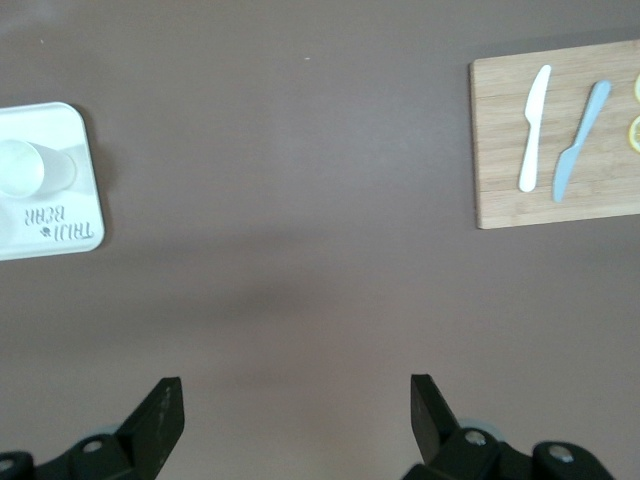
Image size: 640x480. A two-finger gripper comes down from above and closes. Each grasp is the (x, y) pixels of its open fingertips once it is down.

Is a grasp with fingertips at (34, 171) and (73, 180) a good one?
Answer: Yes

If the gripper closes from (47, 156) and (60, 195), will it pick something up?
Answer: No

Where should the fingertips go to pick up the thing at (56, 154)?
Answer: [[44, 203], [50, 142]]

